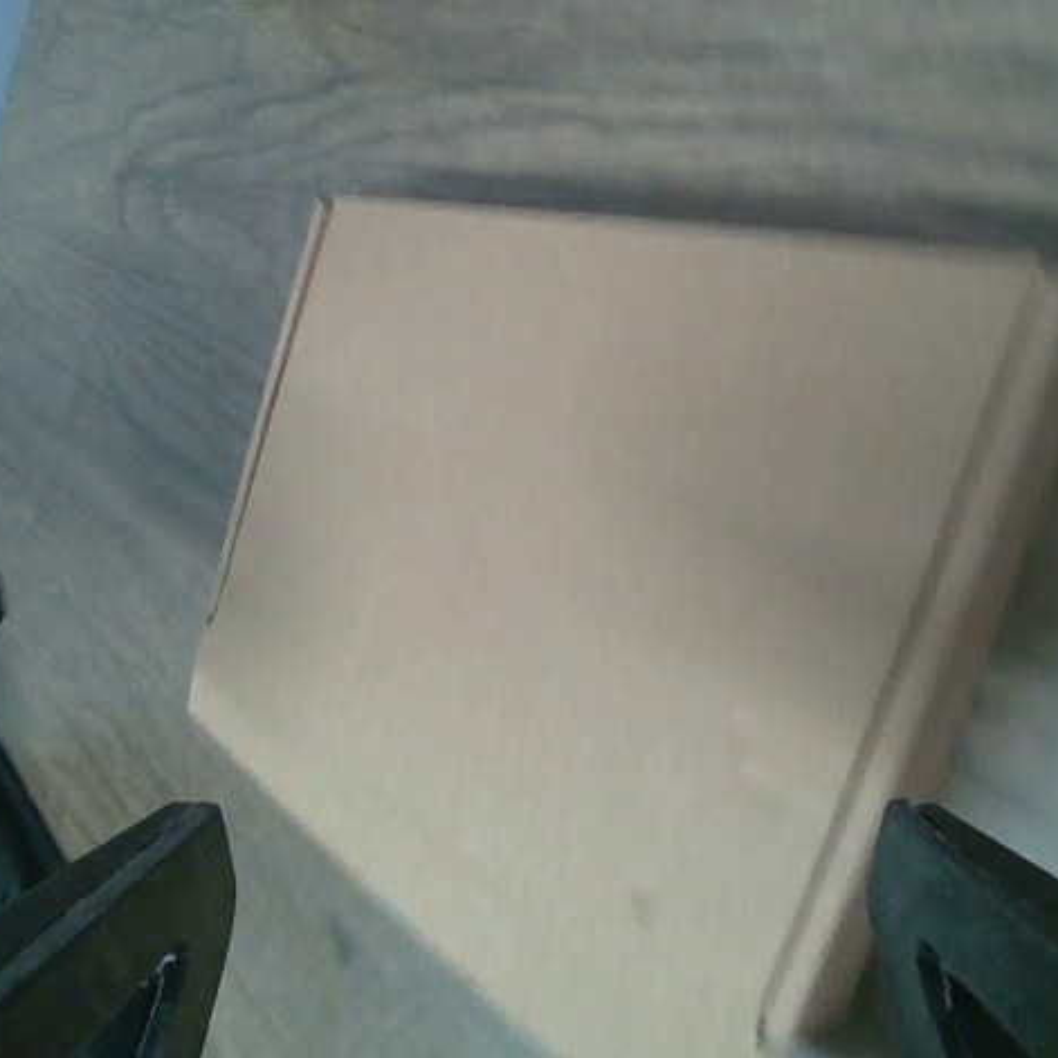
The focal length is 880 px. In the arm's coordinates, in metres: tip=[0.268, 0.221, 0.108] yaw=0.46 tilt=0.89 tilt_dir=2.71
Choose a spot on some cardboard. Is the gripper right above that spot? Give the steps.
Cardboard: at (634, 517)
Going straight down, the gripper lands at: (793, 812)
Offset right in the image ≈ -0.028 m
Offset up in the image ≈ 0.054 m
Image right, in the arm's axes = (cos(yaw), sin(yaw)) = (cos(0.46), sin(0.46)) = (0.896, 0.444)
Image up, in the arm's axes = (-sin(yaw), cos(yaw)) = (-0.444, 0.896)
Move = offset right × image right + offset up × image up = -0.028 × (0.896, 0.444) + 0.054 × (-0.444, 0.896) = (-0.049, 0.036) m
Target = tip + move = (0.268, 0.221) + (-0.049, 0.036) = (0.219, 0.257) m
Length of the move = √((-0.049)² + 0.036²) = 0.061 m
Lined up (within 0.02 m)? 0.061 ≥ 0.02, so no
